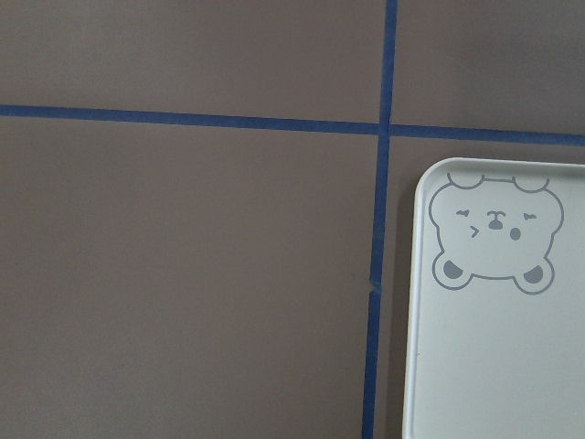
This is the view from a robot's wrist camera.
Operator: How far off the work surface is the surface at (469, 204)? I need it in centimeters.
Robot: The surface at (469, 204) is 0.0 centimetres above the work surface.
